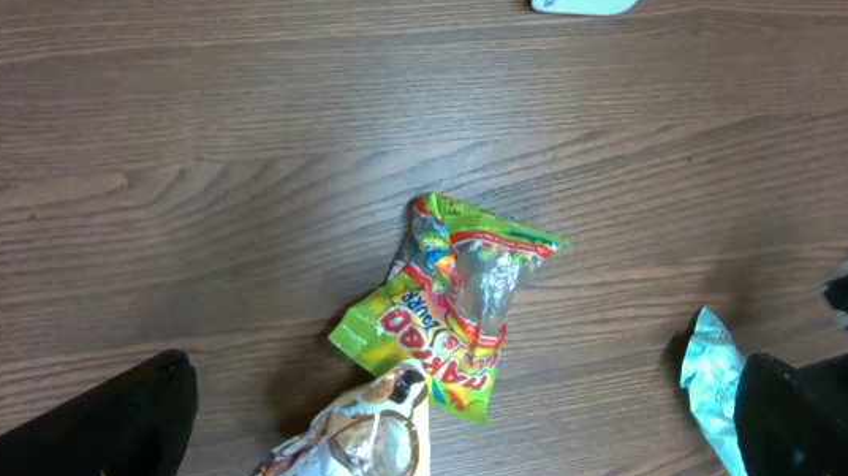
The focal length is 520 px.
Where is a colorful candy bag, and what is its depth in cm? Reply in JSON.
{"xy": [431, 318], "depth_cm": 36.8}
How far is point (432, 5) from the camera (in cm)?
41.8
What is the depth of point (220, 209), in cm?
38.0
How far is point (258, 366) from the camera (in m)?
0.381
